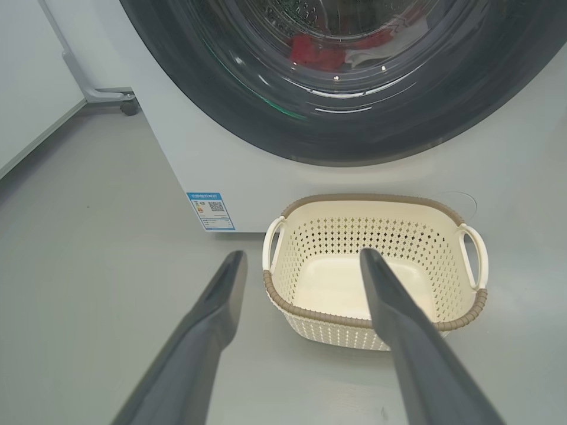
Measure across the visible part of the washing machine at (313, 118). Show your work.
Physical size: about 56.0 cm
Edge pixels: (147, 118), (559, 118)
Size in pixels = 559 - 147 = 412 px
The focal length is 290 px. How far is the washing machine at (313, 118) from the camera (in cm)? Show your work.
Distance = focal length * physical size / size in pixels = 290 * 56.0 / 412 = 39.4 cm
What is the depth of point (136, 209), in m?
0.711
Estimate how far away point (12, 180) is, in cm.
83.4
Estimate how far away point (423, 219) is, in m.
0.470
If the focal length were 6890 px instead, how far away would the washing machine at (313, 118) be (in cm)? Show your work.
Distance = focal length * physical size / size in pixels = 6890 * 56.0 / 412 = 936.5 cm
